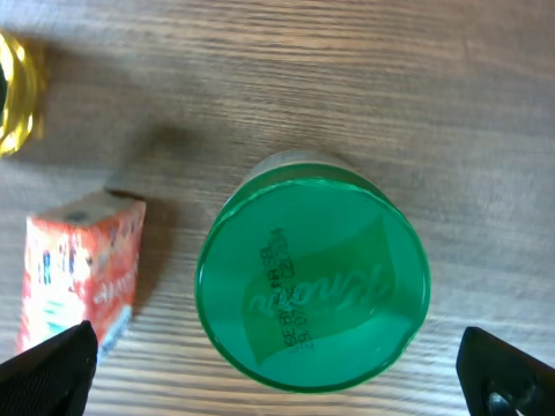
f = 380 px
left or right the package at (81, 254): Left.
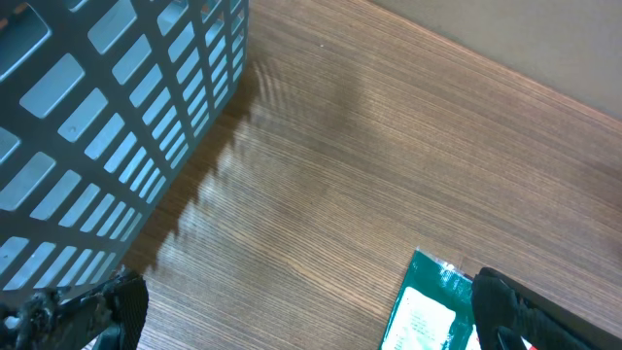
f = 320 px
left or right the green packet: Right.
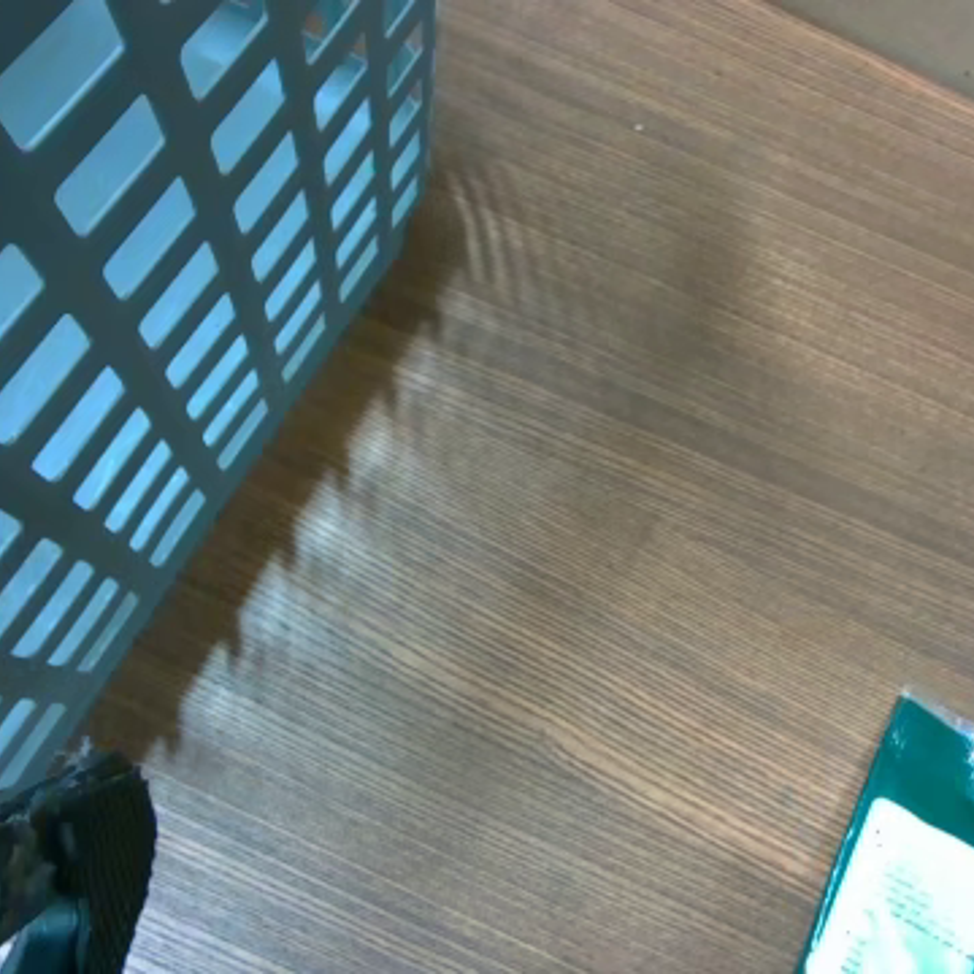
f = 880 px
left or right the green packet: Right.
